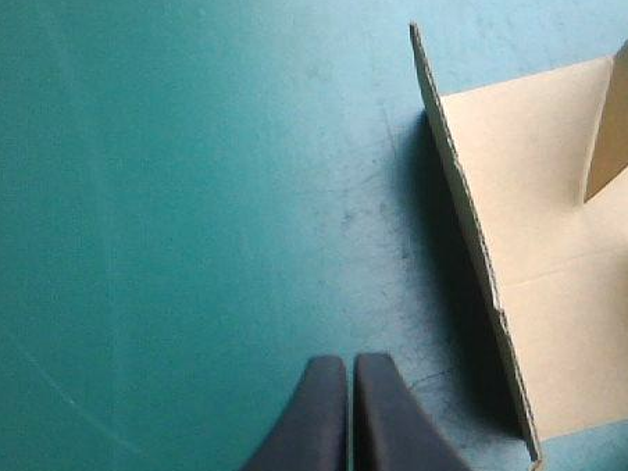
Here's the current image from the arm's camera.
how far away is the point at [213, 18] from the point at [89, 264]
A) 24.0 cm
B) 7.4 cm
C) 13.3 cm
C
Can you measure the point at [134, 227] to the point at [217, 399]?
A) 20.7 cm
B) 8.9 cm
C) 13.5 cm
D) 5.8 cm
B
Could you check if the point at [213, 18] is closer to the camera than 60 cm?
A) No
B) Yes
B
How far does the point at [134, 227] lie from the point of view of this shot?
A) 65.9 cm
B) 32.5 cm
B
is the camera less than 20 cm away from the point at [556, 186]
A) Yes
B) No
B
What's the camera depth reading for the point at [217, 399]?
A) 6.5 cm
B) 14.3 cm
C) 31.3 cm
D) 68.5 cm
C
